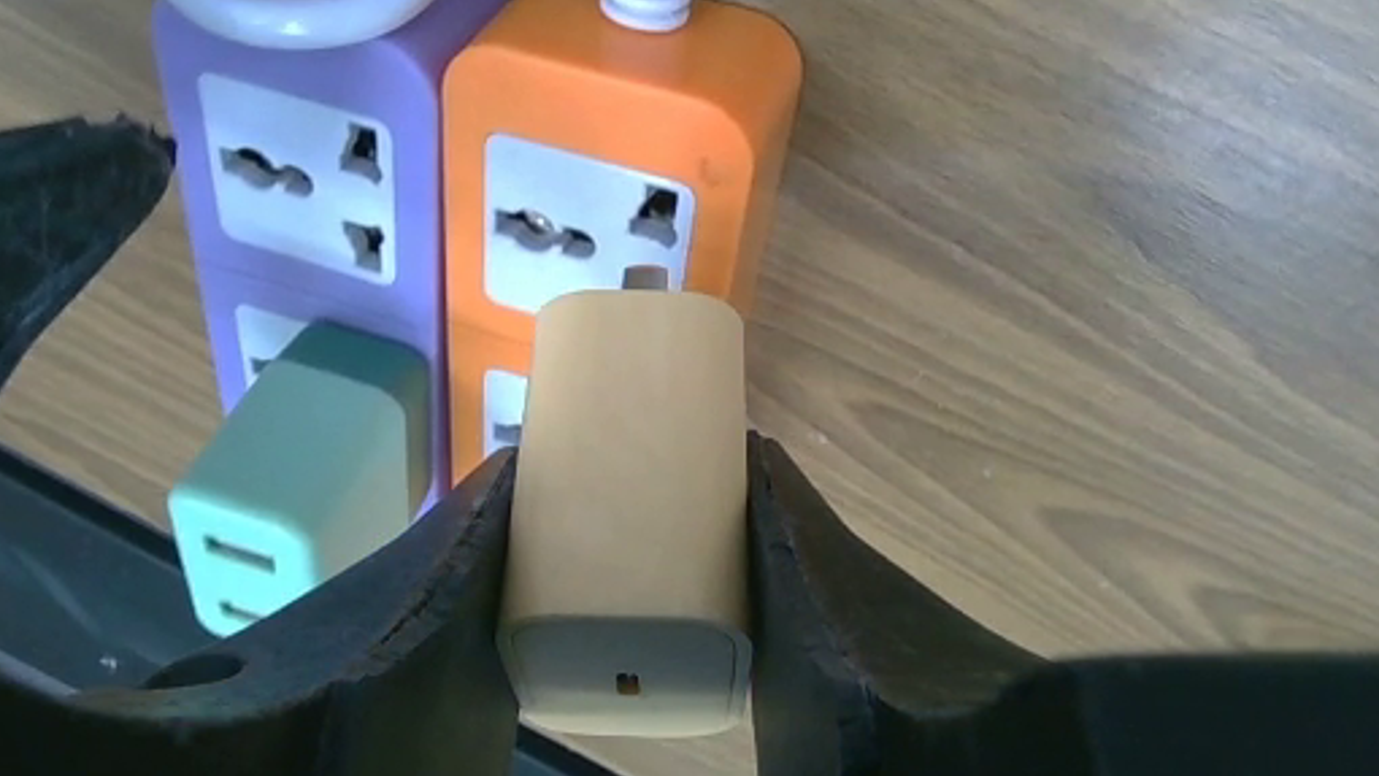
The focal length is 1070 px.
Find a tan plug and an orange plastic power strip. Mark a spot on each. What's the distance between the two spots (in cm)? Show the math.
Tan plug: pixel (623, 479), depth ≈ 12.0 cm
Orange plastic power strip: pixel (631, 168), depth ≈ 16.0 cm
Gap in the image plane ≈ 4.1 cm
Depth gap = 16.0 − 12.0 = 4.0 cm
Total distance = √(gap in the image plane² + depth gap²) = √(4.1² + 4.0²) = 5.7 cm
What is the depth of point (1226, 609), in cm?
22.2
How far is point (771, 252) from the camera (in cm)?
20.1
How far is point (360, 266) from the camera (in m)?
0.190
